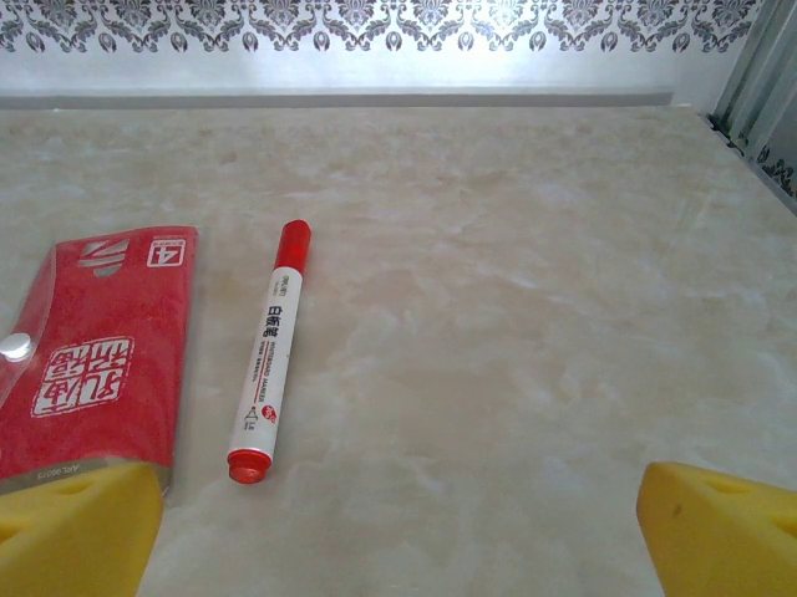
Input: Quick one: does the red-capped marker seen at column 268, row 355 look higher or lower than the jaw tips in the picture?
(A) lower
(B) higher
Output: B
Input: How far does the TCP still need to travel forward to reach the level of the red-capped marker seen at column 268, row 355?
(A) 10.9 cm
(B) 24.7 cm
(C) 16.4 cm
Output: A
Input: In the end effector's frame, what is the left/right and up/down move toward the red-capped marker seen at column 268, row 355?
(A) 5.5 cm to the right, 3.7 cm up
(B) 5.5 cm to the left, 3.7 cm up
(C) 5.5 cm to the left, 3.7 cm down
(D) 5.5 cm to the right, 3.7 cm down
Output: C
